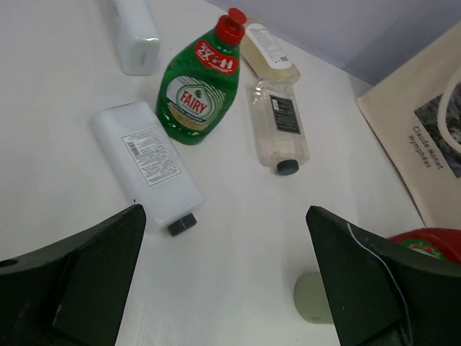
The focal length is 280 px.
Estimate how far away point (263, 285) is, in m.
0.389
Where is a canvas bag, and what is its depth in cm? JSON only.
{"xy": [412, 109], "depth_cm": 59.5}
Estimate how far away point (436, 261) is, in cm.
7.8
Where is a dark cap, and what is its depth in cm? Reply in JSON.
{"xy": [188, 221], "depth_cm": 34.2}
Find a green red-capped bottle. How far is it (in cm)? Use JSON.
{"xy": [199, 86], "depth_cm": 33.6}
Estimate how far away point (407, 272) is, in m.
0.068
